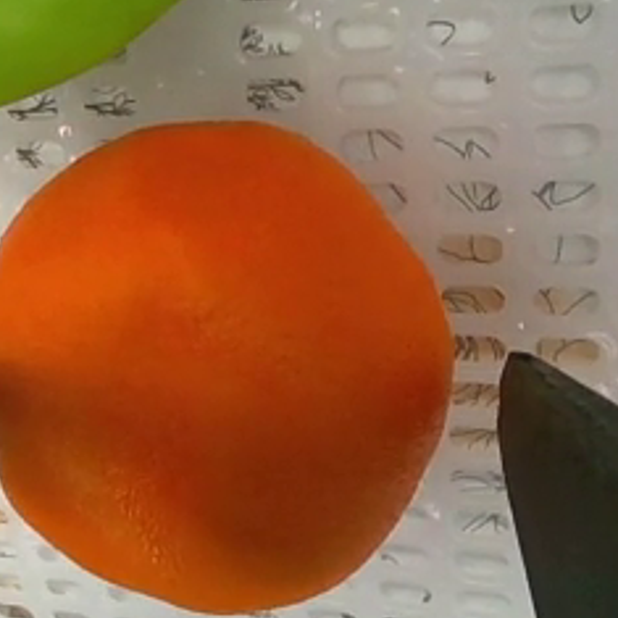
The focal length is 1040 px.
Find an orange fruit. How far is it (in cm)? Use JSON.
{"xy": [214, 335], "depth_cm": 13.3}
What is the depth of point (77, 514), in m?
0.143
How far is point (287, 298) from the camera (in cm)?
13.4
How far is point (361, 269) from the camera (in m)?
0.140
